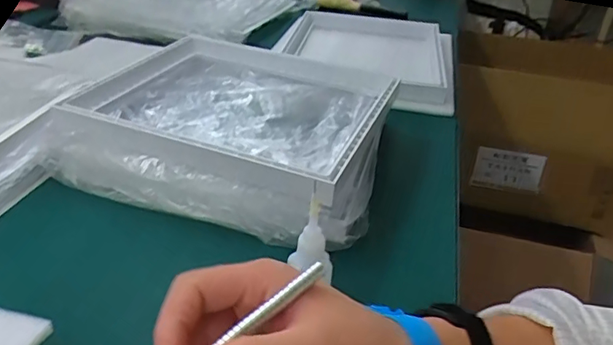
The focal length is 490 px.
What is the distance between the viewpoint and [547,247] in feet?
3.554

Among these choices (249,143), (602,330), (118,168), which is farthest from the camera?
(249,143)

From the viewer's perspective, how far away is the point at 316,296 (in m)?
0.242

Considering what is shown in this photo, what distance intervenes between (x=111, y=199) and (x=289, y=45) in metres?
0.607

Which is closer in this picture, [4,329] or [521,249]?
[4,329]

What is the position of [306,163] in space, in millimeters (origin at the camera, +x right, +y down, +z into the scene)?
(0, -10, 534)

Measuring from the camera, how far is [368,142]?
577mm

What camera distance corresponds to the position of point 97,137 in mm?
494

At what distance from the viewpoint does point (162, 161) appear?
1.587 feet

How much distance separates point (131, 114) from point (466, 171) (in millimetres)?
767

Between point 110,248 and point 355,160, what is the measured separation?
25.6cm

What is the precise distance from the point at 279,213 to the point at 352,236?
0.074 metres

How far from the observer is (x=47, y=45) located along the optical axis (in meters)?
0.860

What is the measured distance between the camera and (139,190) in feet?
1.609

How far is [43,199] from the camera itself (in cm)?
49.7

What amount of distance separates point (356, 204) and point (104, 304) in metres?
0.246

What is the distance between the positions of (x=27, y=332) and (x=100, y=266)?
9.1cm

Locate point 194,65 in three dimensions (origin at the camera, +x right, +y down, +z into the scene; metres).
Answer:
(-0.153, -0.145, 0.670)

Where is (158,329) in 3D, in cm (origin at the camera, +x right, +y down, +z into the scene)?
(-6.5, 6.8, 21.4)

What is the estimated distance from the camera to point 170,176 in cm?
47.6

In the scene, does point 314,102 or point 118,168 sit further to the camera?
point 314,102

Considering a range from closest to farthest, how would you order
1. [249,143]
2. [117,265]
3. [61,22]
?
[117,265] < [249,143] < [61,22]

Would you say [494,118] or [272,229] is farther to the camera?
[494,118]
